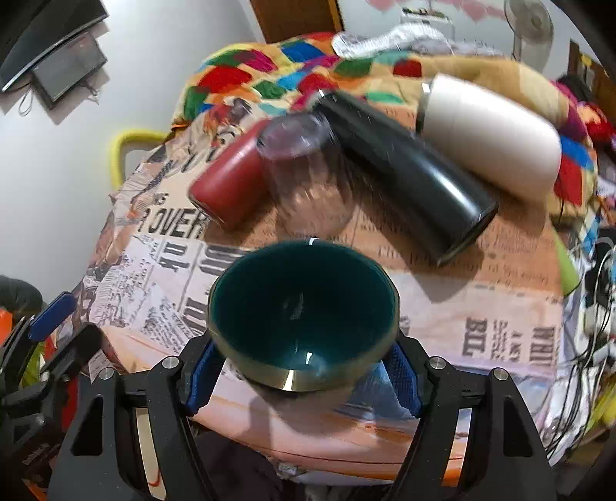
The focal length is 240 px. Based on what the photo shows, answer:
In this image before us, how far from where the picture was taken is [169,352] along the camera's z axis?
18.9 cm

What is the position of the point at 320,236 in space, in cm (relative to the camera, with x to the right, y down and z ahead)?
(1.7, -1.5, 19.9)

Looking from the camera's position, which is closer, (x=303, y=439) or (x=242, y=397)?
(x=303, y=439)

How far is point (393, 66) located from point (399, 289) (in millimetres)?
629

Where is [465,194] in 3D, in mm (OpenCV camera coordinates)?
(98, -36, 113)

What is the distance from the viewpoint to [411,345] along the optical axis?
0.083 m

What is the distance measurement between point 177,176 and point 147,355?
26.5 centimetres

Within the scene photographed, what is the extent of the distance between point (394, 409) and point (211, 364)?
12.2 centimetres

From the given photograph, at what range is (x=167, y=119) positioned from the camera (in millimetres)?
1200

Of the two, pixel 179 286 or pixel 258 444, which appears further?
pixel 179 286

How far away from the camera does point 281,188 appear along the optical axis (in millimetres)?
165

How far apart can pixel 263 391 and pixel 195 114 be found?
719 millimetres

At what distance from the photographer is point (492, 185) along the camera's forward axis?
0.166m

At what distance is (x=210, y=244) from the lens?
231 mm

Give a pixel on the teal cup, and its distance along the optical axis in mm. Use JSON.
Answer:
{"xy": [304, 308], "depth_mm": 122}

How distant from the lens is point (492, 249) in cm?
14.8

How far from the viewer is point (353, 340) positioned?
4.48 inches

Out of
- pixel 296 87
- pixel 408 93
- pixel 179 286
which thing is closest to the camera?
pixel 179 286
